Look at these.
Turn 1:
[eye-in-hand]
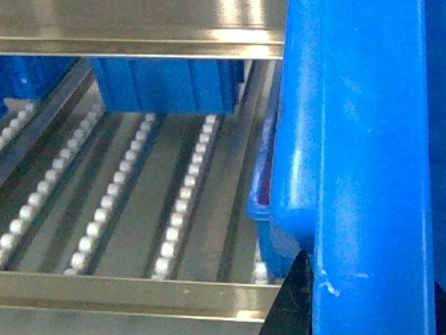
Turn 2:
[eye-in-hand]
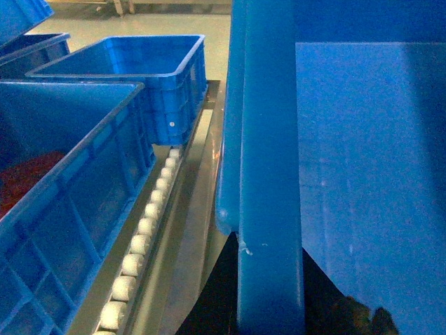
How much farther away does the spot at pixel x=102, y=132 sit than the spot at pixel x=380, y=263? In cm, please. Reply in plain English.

Just about 19.5 centimetres.

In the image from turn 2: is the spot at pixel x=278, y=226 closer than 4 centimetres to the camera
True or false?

false

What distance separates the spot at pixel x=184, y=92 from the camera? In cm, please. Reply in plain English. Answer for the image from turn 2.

63.0 centimetres from the camera.

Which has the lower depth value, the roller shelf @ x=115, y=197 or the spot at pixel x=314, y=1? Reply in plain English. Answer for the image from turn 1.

The spot at pixel x=314, y=1 is closer to the camera.

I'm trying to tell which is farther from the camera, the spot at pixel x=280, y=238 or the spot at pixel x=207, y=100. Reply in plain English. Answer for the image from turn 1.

The spot at pixel x=207, y=100 sits farther back.

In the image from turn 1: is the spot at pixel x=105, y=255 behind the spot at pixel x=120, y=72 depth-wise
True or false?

false

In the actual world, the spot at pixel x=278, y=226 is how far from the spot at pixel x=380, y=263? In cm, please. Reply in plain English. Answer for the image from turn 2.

Just about 18.1 centimetres.

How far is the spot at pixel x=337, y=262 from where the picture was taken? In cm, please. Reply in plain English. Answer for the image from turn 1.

Somewhere near 6.9 centimetres.

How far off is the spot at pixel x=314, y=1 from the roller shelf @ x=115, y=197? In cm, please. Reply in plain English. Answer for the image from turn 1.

Around 103.7 centimetres, point to point.

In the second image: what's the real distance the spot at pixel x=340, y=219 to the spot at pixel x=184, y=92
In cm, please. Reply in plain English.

They're about 49.0 centimetres apart.

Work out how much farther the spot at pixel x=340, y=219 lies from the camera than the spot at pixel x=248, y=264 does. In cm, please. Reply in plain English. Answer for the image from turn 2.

It's 15.6 centimetres farther away.

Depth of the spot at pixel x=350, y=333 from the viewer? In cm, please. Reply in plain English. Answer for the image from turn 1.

It's roughly 6.7 centimetres from the lens.

